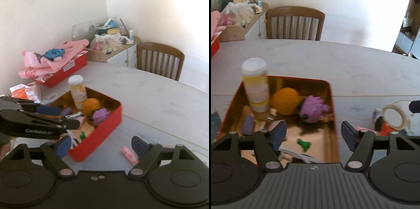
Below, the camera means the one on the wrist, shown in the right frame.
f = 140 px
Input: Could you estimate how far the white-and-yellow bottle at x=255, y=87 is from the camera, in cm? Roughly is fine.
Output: approximately 23 centimeters
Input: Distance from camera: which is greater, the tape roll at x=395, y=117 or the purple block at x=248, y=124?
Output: the tape roll
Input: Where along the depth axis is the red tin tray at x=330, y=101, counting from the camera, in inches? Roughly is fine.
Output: approximately 10 inches
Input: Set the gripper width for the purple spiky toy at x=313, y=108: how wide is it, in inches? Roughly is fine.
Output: approximately 2 inches
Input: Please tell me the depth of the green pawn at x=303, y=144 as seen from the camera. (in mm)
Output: approximately 242 millimeters
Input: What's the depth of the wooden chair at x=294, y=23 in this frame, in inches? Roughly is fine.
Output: approximately 40 inches
